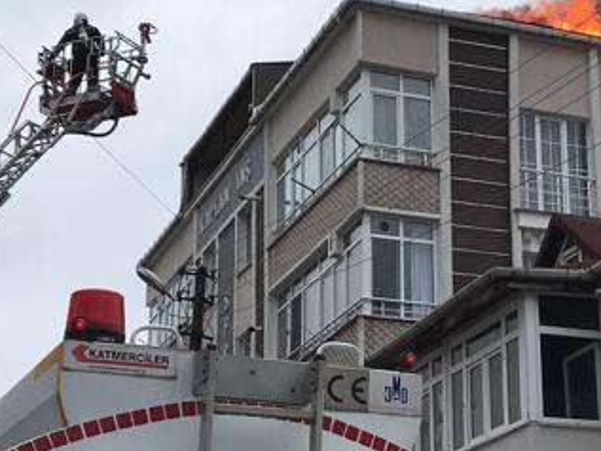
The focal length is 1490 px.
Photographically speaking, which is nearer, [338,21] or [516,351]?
[516,351]

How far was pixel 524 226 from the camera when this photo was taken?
30660 mm

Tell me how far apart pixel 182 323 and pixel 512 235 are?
400 inches

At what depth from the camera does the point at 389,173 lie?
29.6 m

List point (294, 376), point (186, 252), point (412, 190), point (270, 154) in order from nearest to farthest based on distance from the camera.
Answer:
point (294, 376)
point (412, 190)
point (270, 154)
point (186, 252)

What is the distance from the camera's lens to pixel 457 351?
21944 millimetres

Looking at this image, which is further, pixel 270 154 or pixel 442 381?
pixel 270 154

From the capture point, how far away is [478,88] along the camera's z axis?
31130 millimetres

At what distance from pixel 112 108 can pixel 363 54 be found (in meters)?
8.19

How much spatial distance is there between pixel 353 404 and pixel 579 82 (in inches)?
1009

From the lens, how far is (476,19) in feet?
104

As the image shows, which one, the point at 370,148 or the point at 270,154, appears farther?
the point at 270,154

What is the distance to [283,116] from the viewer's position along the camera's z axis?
34.9m

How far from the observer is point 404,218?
29.6 metres

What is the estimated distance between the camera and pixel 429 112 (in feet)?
101

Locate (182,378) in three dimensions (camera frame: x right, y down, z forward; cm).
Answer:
(-56, 74, 728)

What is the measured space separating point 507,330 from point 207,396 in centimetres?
1378

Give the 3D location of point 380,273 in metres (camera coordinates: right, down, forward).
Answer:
(1.56, 0.95, 29.24)

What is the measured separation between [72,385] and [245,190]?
3030 centimetres

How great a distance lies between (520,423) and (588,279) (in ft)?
6.91

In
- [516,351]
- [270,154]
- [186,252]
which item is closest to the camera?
[516,351]

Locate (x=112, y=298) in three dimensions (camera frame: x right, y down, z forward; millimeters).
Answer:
(-1100, 429, 8929)

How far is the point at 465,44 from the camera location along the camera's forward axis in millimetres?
31543
